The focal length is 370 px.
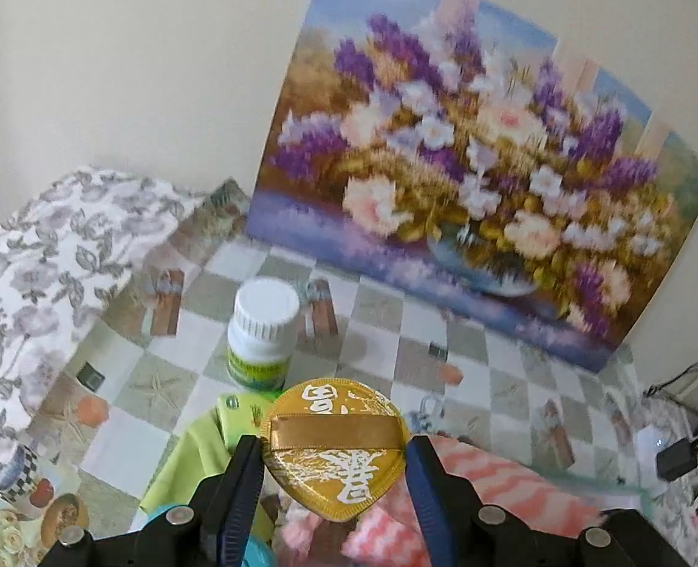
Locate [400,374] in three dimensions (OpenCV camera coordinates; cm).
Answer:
(5.7, 9.8, 39.4)

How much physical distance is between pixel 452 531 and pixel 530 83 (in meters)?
0.456

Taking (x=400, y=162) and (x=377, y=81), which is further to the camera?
(x=400, y=162)

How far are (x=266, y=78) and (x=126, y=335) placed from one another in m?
0.381

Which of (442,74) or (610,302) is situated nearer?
(442,74)

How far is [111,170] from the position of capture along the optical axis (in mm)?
542

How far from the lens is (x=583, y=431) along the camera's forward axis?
40.8cm

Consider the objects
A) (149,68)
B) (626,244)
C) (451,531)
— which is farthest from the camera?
(149,68)

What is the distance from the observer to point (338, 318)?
16.93 inches

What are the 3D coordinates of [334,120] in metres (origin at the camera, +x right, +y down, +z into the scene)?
(-0.015, -0.195, 0.414)

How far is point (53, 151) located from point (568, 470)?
3.312 ft

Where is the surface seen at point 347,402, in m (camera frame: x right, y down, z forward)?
(0.000, 0.041, 0.125)

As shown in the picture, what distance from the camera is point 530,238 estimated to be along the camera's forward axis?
44.2 centimetres

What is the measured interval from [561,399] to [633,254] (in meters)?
0.236

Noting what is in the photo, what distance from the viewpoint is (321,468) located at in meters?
0.109

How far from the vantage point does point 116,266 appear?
0.394 meters

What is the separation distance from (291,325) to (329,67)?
306 mm

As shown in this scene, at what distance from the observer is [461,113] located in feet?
1.282

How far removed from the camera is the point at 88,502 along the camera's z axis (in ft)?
0.657

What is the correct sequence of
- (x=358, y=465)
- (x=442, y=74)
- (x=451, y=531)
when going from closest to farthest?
1. (x=451, y=531)
2. (x=358, y=465)
3. (x=442, y=74)

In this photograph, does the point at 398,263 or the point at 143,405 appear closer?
the point at 143,405

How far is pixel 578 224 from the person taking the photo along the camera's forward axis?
0.421m

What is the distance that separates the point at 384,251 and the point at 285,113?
0.214 meters
